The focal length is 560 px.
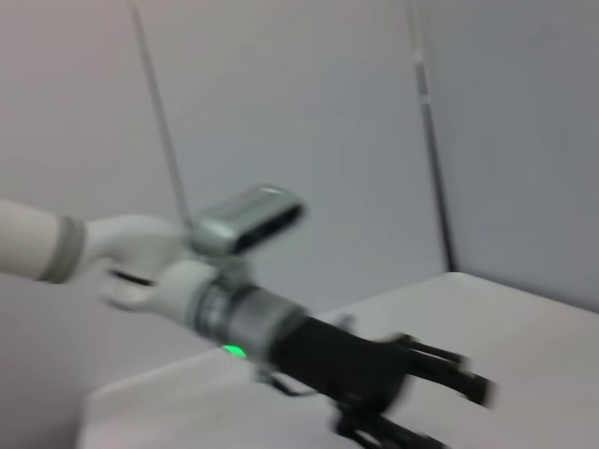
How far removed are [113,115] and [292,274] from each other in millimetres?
335

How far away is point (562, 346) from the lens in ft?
2.010

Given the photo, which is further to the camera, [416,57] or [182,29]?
[416,57]

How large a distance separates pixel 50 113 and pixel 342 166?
402mm

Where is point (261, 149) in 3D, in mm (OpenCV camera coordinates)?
(-63, -109, 806)

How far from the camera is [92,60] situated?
715 mm

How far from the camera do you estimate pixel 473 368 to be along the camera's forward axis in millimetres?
607

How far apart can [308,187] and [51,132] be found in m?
0.350

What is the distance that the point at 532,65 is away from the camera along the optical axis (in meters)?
0.673

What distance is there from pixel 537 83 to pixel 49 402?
740mm

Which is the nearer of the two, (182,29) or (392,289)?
(182,29)

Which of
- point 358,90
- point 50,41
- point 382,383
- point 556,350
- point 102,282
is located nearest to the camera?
point 382,383

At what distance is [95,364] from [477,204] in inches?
23.15

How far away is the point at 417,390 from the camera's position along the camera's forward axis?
1.930 ft

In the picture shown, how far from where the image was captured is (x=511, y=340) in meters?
0.652

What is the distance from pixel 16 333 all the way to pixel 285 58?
51.1 cm

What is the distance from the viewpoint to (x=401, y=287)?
922 millimetres

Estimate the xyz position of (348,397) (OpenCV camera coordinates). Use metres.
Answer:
(0.030, 0.119, 0.394)

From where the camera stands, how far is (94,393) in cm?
77.2

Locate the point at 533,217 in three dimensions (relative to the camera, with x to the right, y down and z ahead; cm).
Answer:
(29.5, -1.1, 74.1)

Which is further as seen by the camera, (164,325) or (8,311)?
(164,325)

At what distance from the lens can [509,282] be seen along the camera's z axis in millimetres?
824

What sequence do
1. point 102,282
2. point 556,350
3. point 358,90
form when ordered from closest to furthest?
1. point 556,350
2. point 102,282
3. point 358,90
